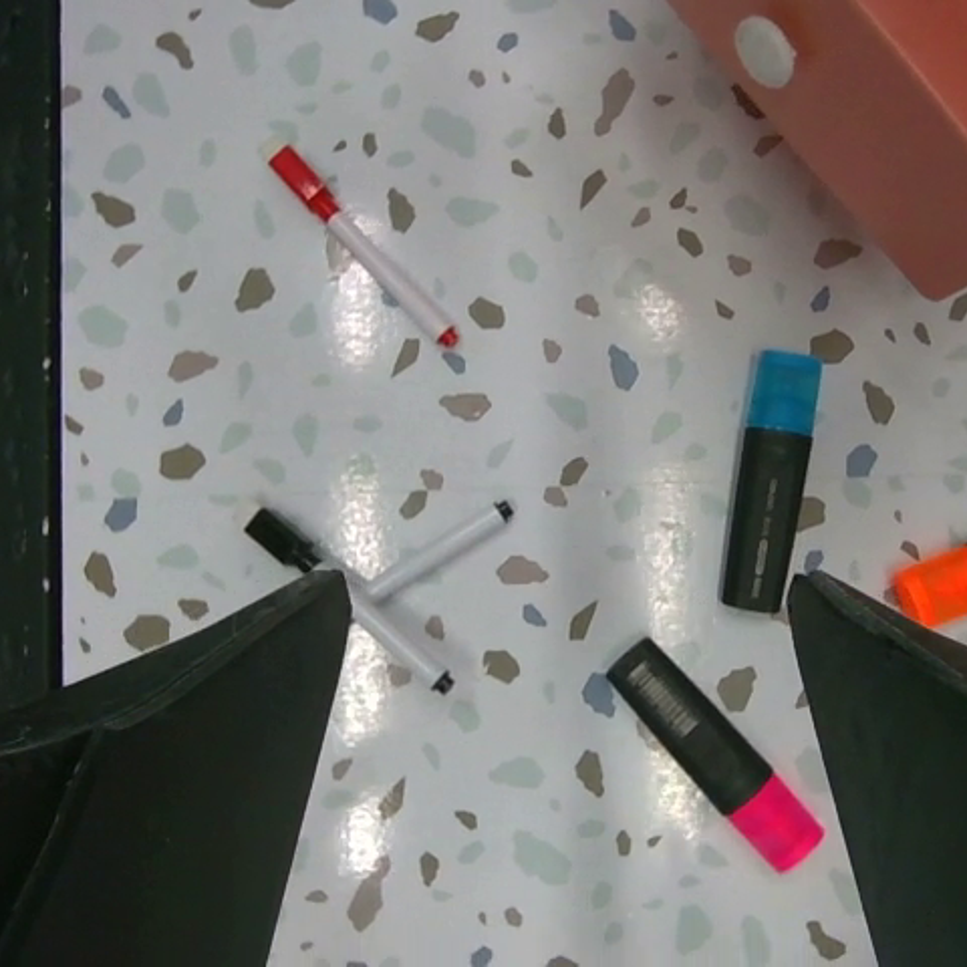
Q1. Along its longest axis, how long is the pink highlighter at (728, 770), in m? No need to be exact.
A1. 0.11 m.

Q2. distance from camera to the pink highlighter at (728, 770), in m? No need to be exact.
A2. 0.31 m.

